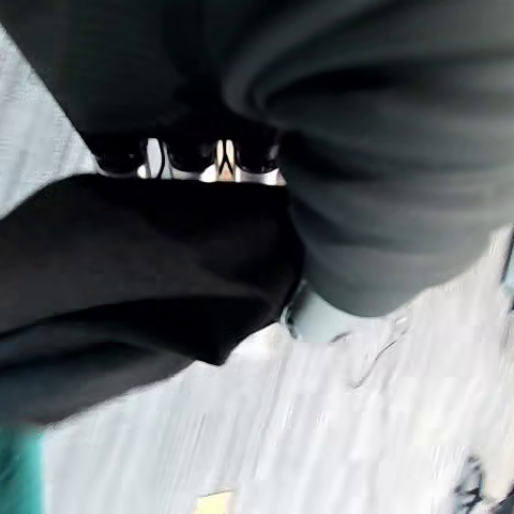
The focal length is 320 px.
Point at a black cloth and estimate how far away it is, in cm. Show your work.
Pixel: (109, 283)
Endpoints: (49, 186), (120, 393)
Size in the image = sqrt((120 - 49)^2 + (393 - 186)^2) = 219 px
Physical size ≈ 6.7 cm
Depth = focal length * physical size / size in the image = 320 * 6.7 / 219 = 9.8 cm
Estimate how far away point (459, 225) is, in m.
0.063
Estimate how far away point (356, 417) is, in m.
1.199
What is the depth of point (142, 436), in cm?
76.4
